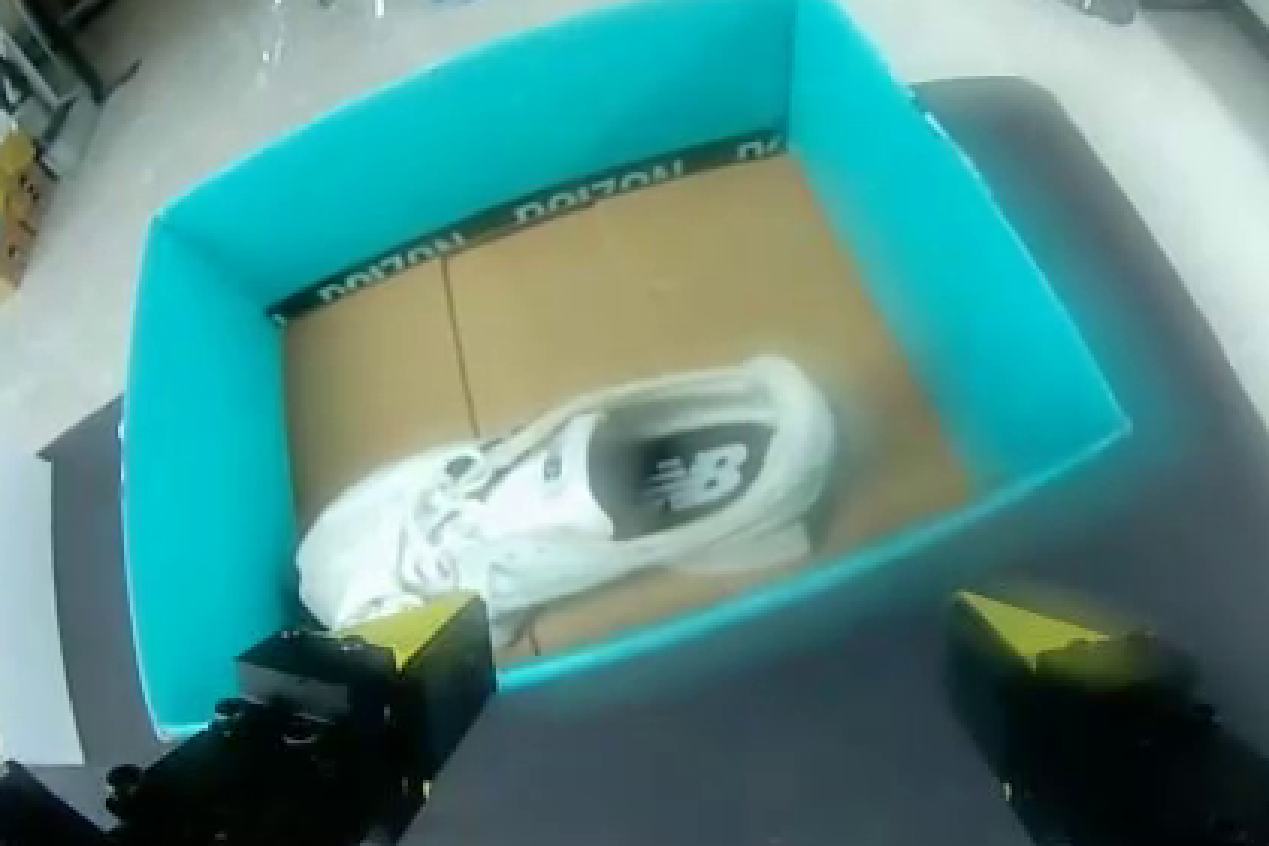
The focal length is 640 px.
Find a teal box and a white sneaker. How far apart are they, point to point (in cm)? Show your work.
Teal box: pixel (587, 95), depth ≈ 33.1 cm
White sneaker: pixel (696, 472), depth ≈ 29.5 cm
Difference in the image plane ≈ 21.3 cm
Depth difference = 33.1 - 29.5 = 3.6 cm
Total distance = √(difference in the image plane² + depth difference²) = √(21.3² + 3.6²) = 21.6 cm
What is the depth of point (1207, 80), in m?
1.598
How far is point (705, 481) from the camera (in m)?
0.293
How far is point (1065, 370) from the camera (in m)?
0.221
